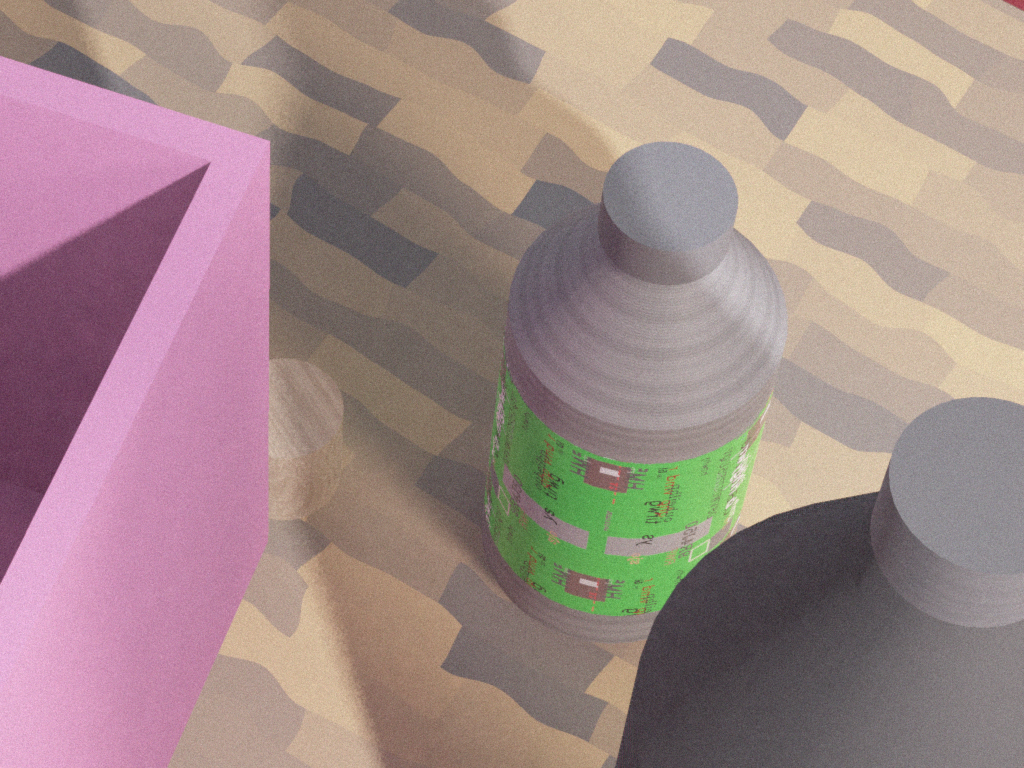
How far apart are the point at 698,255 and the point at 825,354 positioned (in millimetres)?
172

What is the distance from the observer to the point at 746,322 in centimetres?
68.4

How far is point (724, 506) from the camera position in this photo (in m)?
0.731

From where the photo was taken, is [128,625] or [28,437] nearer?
[128,625]

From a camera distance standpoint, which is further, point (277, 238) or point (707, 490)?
point (277, 238)

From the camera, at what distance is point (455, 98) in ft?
2.827

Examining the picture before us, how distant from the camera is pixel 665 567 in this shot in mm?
740

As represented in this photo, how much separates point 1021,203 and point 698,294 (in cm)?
21.3

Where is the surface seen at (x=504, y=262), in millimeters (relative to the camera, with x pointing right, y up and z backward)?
(-2, 34, -832)

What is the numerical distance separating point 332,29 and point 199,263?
0.266 m

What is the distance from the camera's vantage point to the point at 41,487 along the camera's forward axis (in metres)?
0.776

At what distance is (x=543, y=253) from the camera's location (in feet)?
2.285

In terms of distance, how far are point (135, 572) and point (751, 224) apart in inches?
10.45

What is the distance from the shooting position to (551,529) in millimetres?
732

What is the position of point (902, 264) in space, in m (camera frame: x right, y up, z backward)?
(0.109, 0.033, -0.841)

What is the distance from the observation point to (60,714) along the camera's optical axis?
0.615 meters

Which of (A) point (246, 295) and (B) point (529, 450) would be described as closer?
(A) point (246, 295)
